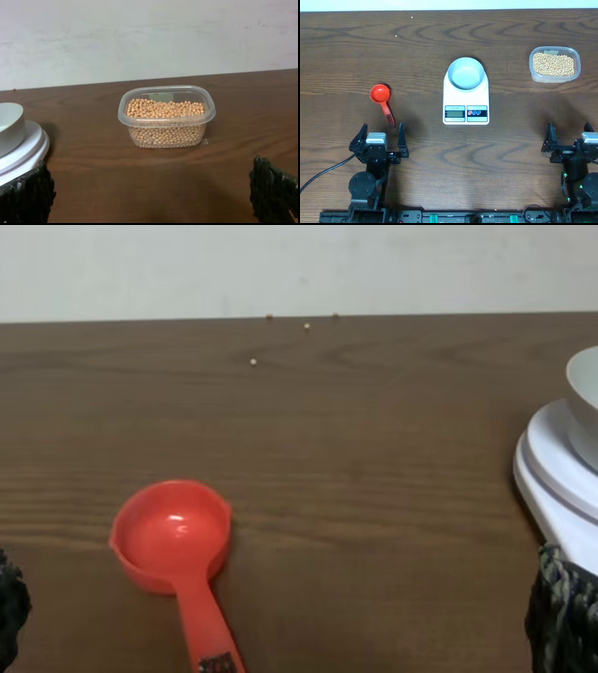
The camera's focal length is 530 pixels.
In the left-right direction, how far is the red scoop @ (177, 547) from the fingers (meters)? 0.058 meters left
